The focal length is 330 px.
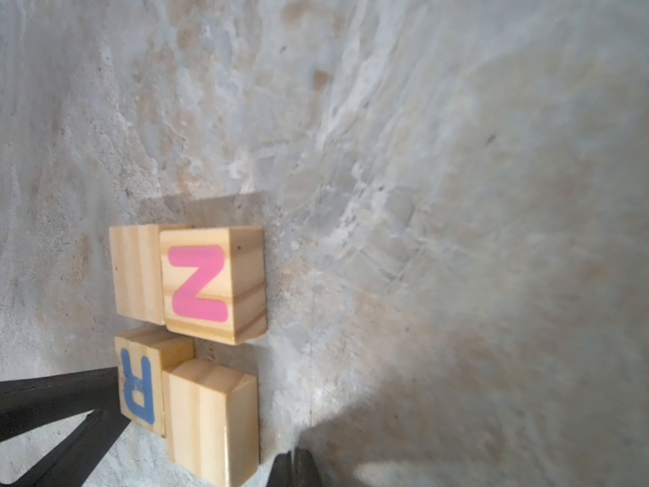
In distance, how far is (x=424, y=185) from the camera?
0.244ft

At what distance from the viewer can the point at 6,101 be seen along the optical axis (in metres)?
0.183

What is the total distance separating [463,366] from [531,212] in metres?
0.031

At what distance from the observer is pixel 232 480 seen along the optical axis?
0.291ft

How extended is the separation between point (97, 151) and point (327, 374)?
0.132 m

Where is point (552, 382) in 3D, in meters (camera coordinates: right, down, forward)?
(0.042, 0.025, 0.064)

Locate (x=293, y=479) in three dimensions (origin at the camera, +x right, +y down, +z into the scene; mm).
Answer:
(-7, 53, 74)

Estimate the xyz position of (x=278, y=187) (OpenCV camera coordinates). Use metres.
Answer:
(-0.014, -0.014, 0.093)

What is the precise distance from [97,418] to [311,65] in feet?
0.461

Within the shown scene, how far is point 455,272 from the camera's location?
0.234 ft

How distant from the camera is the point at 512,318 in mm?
67

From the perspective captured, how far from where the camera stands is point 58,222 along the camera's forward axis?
161 millimetres

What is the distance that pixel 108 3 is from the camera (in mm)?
128

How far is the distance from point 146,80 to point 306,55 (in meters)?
0.068

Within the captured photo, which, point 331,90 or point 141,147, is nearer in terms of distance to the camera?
point 331,90

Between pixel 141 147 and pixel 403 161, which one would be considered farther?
pixel 141 147

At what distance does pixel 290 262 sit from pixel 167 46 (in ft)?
0.268

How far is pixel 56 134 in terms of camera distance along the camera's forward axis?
0.155 meters

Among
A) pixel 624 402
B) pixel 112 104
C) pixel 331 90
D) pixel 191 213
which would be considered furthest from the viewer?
pixel 112 104

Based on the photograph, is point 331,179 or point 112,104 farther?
point 112,104

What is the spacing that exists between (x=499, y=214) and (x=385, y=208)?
0.023m

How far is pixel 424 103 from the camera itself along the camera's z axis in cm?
7.4

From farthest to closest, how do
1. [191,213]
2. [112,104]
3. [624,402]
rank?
[112,104] → [191,213] → [624,402]
